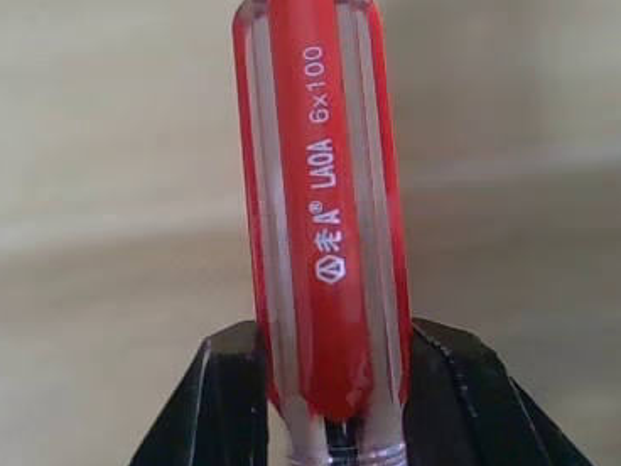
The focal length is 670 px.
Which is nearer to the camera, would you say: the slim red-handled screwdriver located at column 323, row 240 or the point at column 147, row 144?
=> the slim red-handled screwdriver located at column 323, row 240
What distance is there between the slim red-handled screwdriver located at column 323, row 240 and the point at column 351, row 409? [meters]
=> 0.024 m
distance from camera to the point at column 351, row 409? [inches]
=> 3.6 in
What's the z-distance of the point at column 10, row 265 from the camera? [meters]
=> 0.127 m
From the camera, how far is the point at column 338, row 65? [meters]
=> 0.096 m
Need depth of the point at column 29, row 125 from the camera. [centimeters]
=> 13.2 cm
